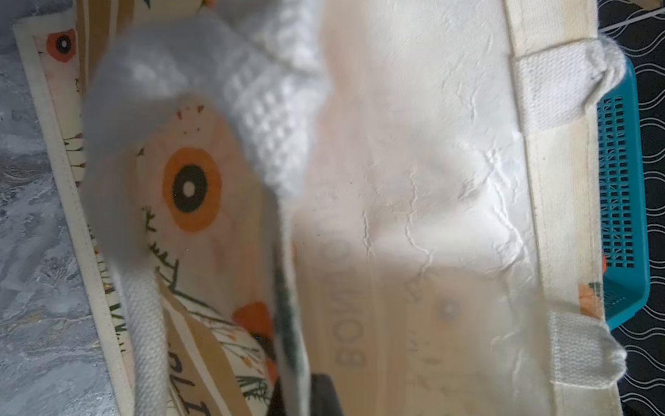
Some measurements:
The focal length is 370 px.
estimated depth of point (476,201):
25.5 cm
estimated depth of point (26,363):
25.1 cm
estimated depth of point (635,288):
59.7 cm
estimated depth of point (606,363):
23.6 cm
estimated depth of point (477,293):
27.2 cm
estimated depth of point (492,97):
22.0 cm
